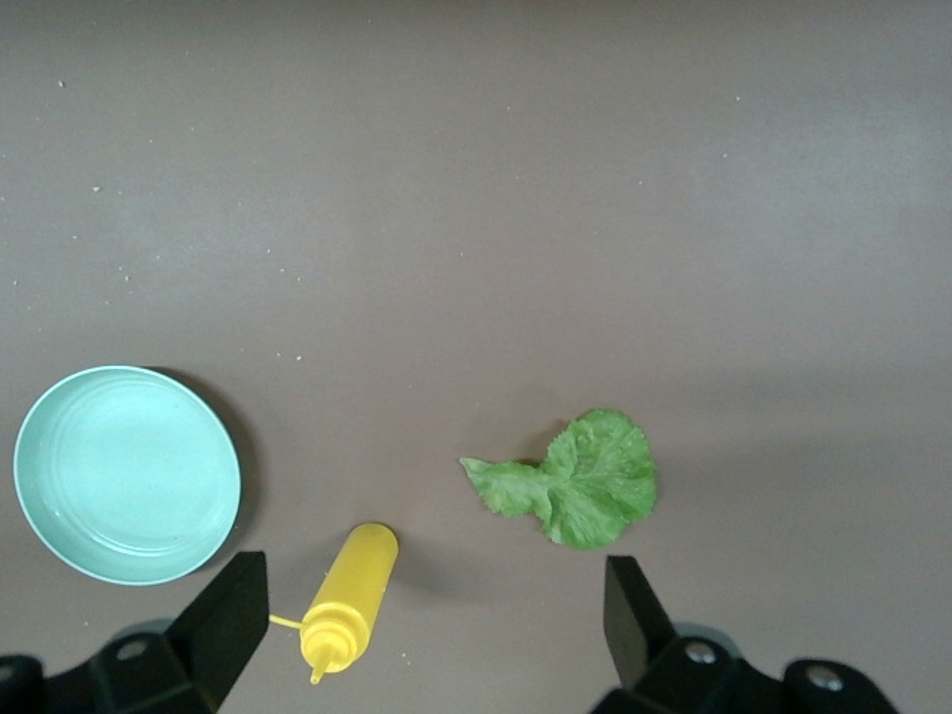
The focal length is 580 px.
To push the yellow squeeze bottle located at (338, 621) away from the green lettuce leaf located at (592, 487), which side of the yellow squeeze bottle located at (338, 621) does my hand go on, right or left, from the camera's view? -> Right
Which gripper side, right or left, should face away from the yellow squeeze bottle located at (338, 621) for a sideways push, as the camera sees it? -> Right
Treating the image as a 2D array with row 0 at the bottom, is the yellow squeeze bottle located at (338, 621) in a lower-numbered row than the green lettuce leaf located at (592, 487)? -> Yes
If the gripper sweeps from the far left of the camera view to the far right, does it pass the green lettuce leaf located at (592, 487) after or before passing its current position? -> After
